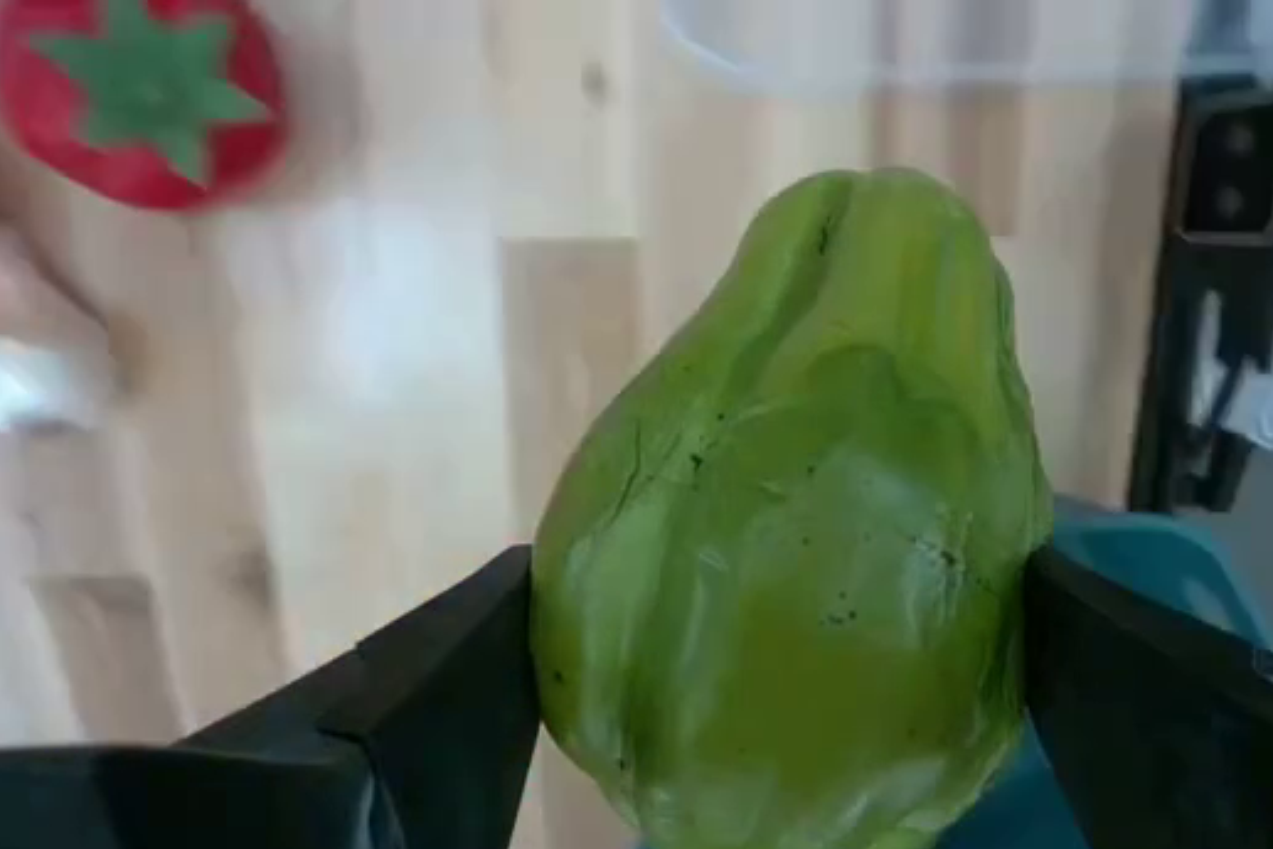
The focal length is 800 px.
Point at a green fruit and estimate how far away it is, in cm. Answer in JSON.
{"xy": [794, 525], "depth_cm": 9.1}
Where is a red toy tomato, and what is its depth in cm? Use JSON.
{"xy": [139, 82], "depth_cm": 18.9}
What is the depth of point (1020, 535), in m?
0.103
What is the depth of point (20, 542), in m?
0.276
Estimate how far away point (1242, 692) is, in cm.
6.6
